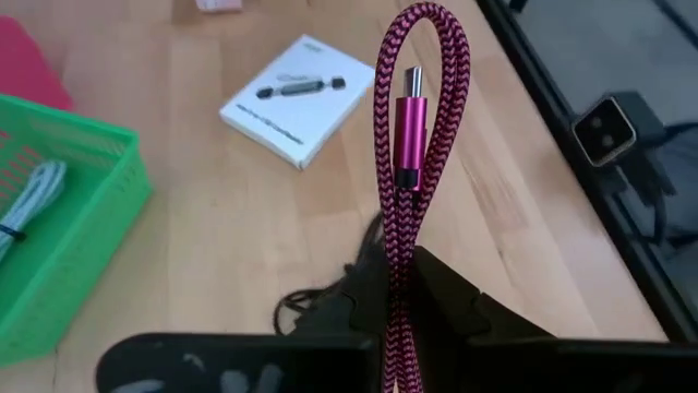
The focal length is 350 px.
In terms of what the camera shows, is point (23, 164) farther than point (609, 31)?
No

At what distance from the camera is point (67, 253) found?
0.20 metres

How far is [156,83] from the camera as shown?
31.8cm

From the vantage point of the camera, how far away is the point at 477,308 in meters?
0.07

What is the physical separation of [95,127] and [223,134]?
0.297 ft

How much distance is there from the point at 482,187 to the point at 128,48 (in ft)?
1.15

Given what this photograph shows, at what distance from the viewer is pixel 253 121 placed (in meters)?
0.29

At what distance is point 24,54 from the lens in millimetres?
260

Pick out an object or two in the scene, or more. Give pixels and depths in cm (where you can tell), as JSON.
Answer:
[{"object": "doubled stretch", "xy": [397, 257], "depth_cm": 9.5}, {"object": "maroon cable", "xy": [420, 98]}]

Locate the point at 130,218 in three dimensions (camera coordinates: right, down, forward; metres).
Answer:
(-0.156, 0.013, 0.247)

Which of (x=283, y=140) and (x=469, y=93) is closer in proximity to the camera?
(x=283, y=140)

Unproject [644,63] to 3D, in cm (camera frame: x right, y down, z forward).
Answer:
(113.3, -52.9, 135.8)

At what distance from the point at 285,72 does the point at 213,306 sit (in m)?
0.20

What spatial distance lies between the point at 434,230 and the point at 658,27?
73.18 inches

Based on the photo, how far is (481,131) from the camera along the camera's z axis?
0.31 metres

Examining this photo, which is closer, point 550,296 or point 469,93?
point 550,296

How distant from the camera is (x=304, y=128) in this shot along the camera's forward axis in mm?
286

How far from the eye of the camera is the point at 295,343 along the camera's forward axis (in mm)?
35
